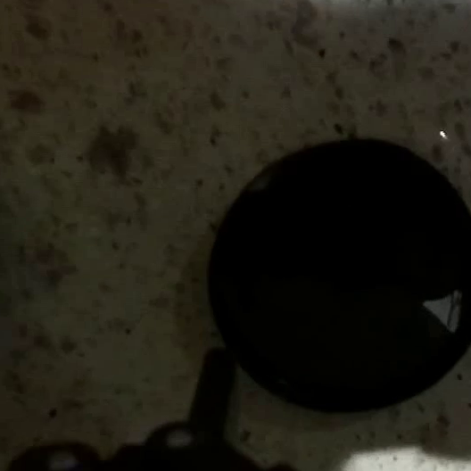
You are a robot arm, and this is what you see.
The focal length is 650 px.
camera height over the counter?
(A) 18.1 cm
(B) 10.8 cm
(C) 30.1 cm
A
